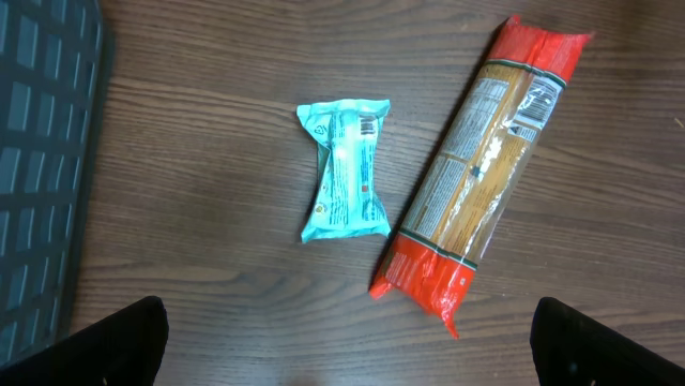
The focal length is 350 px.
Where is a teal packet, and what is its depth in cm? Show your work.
Position in the image: (340, 122)
Endpoints: (343, 100), (348, 236)
Apparent size = sqrt((348 - 343)**2 + (236 - 100)**2) = 136 px
Physical size ~ 12.3 cm
Distance = focal length * physical size / apparent size = 350 * 12.3 / 136 = 31.7 cm
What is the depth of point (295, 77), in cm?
32.9
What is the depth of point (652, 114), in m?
0.375
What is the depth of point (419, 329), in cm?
34.8
